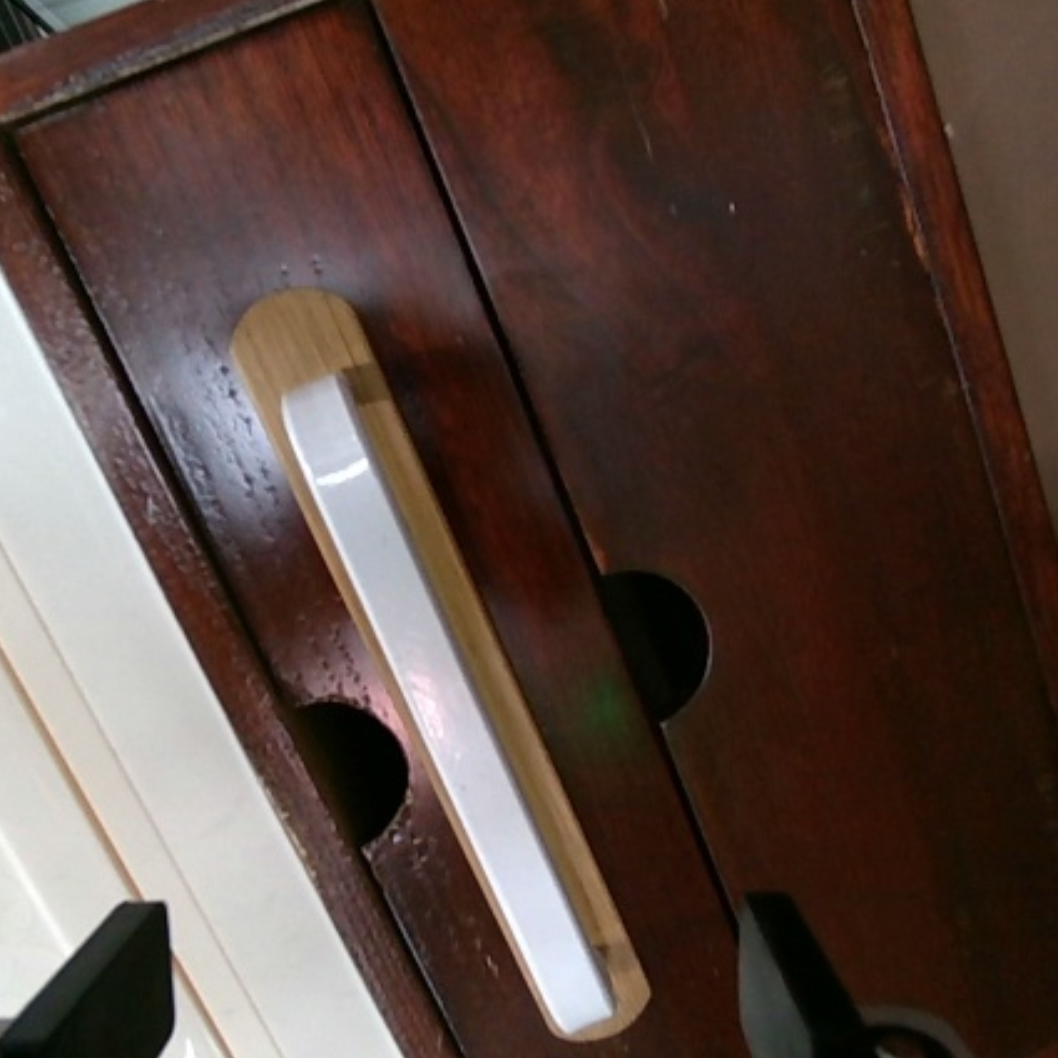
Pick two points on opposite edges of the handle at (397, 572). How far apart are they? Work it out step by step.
True size ≈ 19.0 cm
Endpoints: (274, 294), (602, 1036)
Size in pixels = √((602 − 274)² + (1036 − 294)²) = 811 px
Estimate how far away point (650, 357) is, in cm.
22.8
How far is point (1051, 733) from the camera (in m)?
0.26
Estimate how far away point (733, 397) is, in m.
0.23
